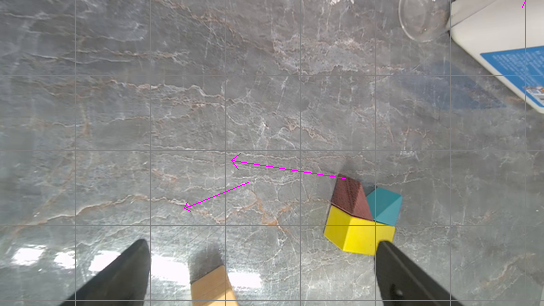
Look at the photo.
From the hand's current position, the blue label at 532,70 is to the right.
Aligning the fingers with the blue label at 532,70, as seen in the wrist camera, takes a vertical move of 1.4 centimeters up.
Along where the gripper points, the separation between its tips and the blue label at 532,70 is 21.4 centimeters.
